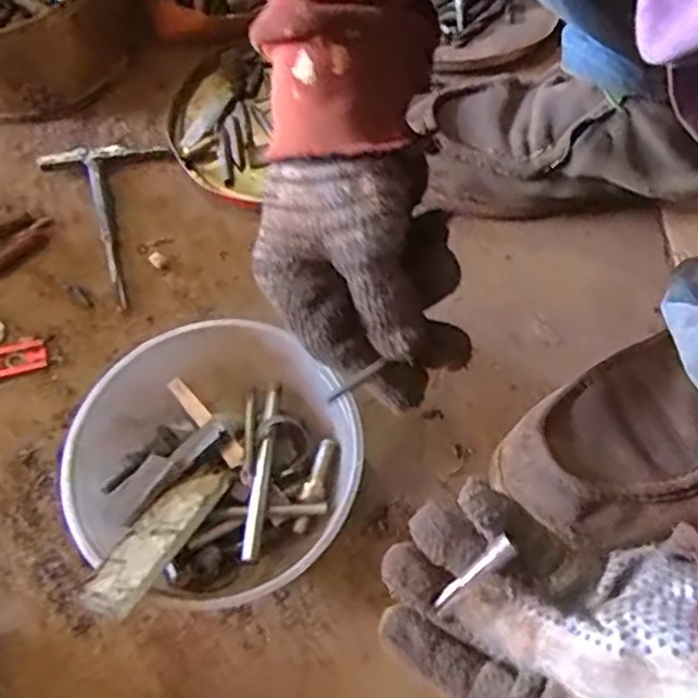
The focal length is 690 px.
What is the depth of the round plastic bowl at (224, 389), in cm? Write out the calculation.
Opposite edges: (58, 464), (365, 464)
Actual span: about 19.1 cm
Apparent span = 365 - 58 = 307 px
Distance = focal length * actual span / apparent span = 690 * 19.1 / 307 = 42.9 cm
